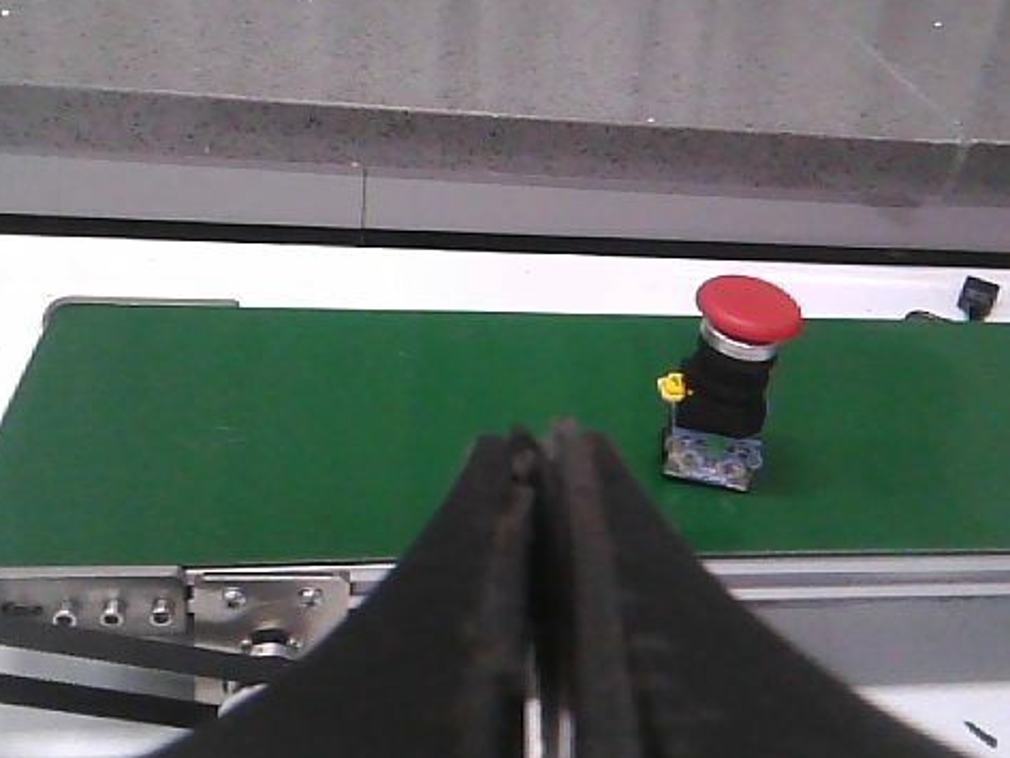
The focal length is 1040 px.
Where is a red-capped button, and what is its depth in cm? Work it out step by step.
Location: (752, 310)
Opposite edges: (701, 309), (799, 309)
Apparent size = 799 − 701 = 98 px
Physical size ≈ 3.6 cm
Distance = focal length × physical size ÷ apparent size = 1040 × 3.6 ÷ 98 = 38.2 cm
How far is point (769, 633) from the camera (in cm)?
7.6
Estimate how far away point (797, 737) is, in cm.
6.2
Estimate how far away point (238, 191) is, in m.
0.629
